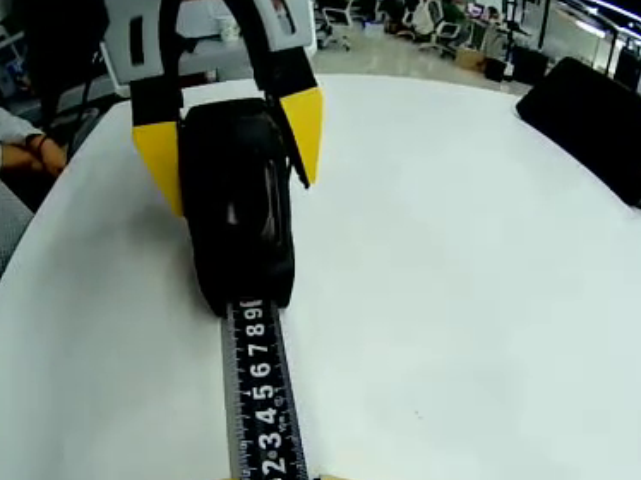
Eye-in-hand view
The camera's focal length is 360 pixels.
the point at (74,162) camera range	0.305 meters.
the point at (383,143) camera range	0.321 meters.
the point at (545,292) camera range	0.193 meters.
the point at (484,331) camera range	0.169 meters.
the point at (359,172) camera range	0.277 meters.
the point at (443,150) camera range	0.322 meters.
